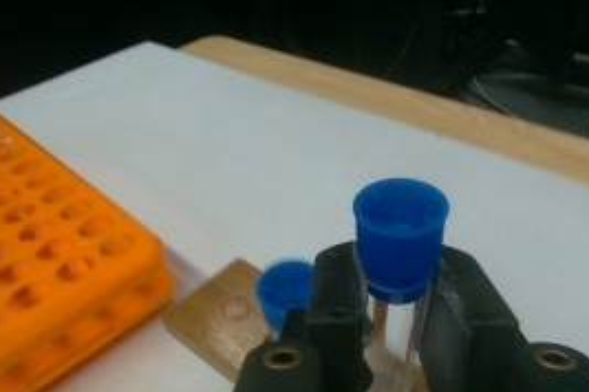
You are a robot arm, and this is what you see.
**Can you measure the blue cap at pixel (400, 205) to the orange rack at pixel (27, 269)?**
8.9 in

